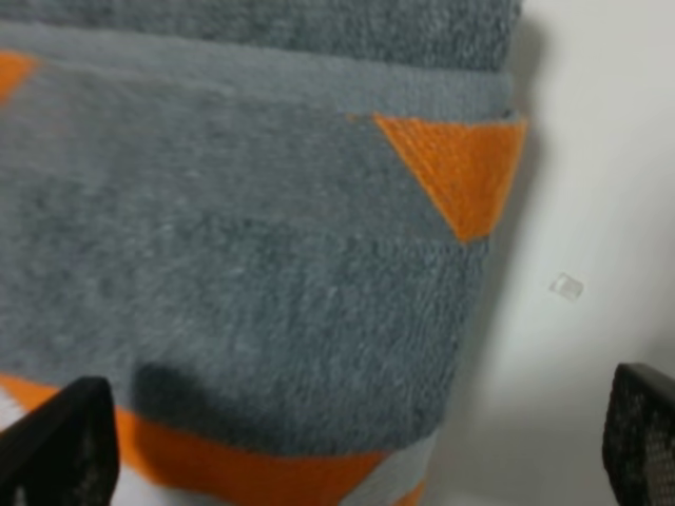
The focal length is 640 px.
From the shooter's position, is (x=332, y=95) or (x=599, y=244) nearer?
(x=332, y=95)

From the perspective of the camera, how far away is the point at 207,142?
0.12 m

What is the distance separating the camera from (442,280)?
0.13 m

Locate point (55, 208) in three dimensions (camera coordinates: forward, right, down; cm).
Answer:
(12.4, -5.4, -0.9)

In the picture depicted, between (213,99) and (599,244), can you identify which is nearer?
(213,99)

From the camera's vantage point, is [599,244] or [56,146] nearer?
[56,146]

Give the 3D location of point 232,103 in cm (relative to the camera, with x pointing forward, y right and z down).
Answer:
(11.8, -2.0, -2.7)

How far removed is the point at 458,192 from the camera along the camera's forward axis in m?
0.12

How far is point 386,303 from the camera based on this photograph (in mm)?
126

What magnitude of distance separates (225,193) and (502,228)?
6.4 cm

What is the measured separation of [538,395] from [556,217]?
0.05 meters

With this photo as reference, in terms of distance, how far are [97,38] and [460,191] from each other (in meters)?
0.07

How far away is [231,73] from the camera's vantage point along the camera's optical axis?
4.70 inches

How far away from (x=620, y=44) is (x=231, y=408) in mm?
110

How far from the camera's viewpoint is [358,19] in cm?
11.9

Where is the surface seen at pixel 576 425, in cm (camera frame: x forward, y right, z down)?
(16.4, 6.0, 4.3)

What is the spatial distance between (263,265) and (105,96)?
0.04 metres

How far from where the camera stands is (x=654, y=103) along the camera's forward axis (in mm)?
138

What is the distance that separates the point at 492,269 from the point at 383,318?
0.119 feet

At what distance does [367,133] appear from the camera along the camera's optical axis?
11.8 cm

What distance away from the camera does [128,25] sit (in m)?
0.12
